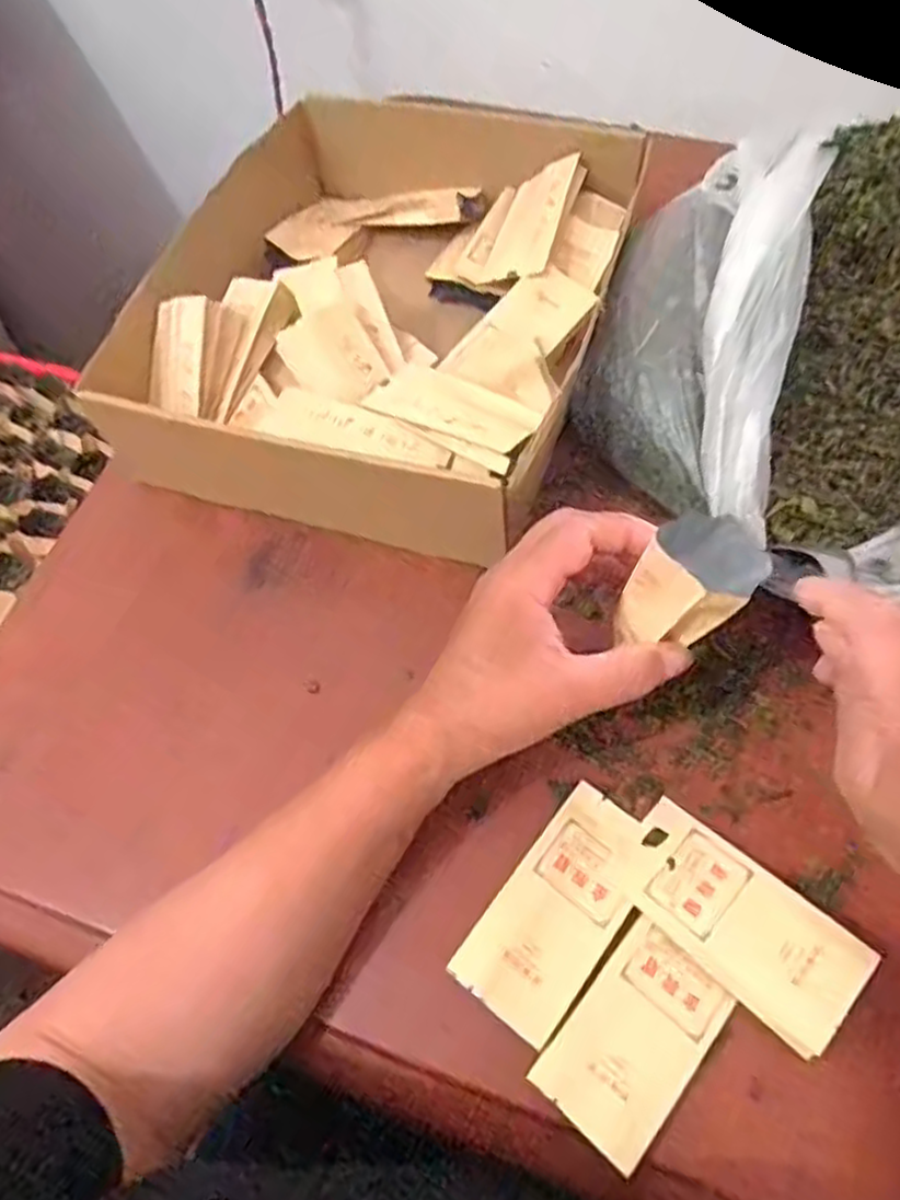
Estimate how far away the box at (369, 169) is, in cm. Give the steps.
Endpoints: (421, 101), (280, 518)
Physical span ≈ 30.1 cm
Span in the image = sqrt((421 - 280)^2 + (518 - 101)^2) = 440 px
Focal length ≈ 780 px
Depth = focal length * physical span / span in the image = 780 * 30.1 / 440 = 53.4 cm
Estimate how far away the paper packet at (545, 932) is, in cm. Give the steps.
Endpoints: (632, 817), (492, 1014)
Physical span ≈ 11.1 cm
Span in the image = sqrt((632 - 492)^2 + (1014 - 817)^2) = 242 px
Depth = focal length * physical span / span in the image = 780 * 11.1 / 242 = 35.8 cm
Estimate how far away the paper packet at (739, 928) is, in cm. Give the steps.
Endpoints: (640, 827), (859, 996)
Physical span ≈ 12.5 cm
Span in the image = sqrt((859 - 640)^2 + (996 - 827)^2) = 277 px
Depth = focal length * physical span / span in the image = 780 * 12.5 / 277 = 35.2 cm
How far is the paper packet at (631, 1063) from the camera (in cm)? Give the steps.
Endpoints: (694, 960), (576, 1129)
Physical span ≈ 8.9 cm
Span in the image = sqrt((694 - 576)^2 + (1129 - 960)^2) = 206 px
Depth = focal length * physical span / span in the image = 780 * 8.9 / 206 = 33.7 cm
